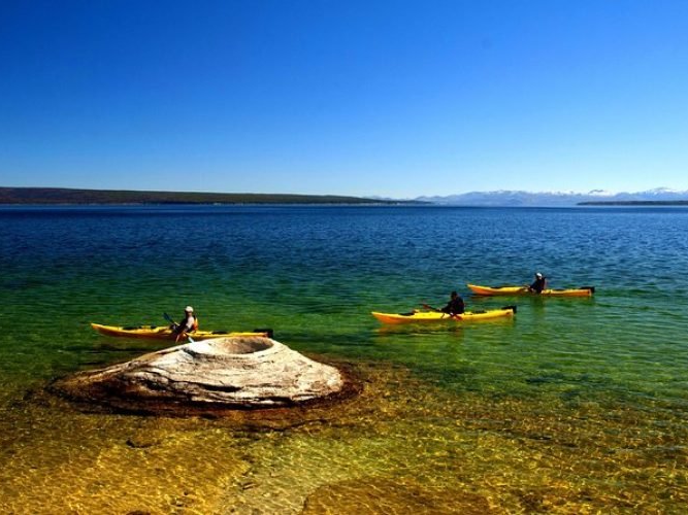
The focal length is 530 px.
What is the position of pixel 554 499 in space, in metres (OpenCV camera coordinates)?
(4.45, 5.12, 11.21)

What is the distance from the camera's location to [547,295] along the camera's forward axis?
36.5 m

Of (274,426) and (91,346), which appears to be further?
(91,346)

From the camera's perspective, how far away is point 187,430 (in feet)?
47.2

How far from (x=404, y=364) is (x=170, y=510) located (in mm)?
11844

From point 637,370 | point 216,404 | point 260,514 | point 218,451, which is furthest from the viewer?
point 637,370

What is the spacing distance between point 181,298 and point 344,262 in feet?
75.8

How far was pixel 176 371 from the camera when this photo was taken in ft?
54.1

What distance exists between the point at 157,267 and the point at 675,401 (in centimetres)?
4492

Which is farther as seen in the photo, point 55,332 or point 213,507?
point 55,332

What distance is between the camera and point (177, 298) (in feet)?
116

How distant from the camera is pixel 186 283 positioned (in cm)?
4139

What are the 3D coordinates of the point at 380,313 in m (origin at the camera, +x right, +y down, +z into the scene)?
(1.89, 2.95, 27.79)

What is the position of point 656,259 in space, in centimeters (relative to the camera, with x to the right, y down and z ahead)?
(3420, 18, 5797)

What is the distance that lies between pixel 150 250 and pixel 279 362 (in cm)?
5553

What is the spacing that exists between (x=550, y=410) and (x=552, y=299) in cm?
2153

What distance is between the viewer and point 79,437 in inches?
549

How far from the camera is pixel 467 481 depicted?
12.0 meters

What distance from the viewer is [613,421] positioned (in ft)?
49.3

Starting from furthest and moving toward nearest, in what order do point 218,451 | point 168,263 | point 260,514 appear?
point 168,263 → point 218,451 → point 260,514

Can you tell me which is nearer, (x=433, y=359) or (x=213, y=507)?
(x=213, y=507)

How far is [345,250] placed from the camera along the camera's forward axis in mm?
68688

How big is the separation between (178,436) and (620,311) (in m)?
26.5
